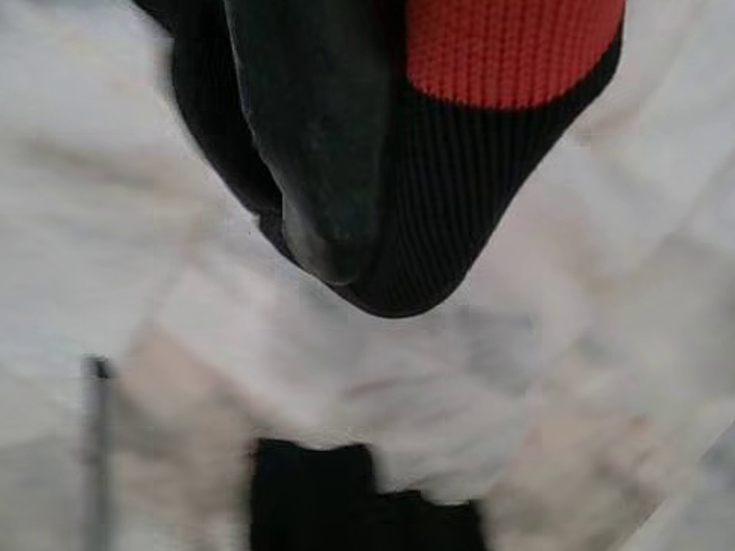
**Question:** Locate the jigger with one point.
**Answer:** I don't see any jigger in this image.

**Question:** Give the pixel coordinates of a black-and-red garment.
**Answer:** (500,34)

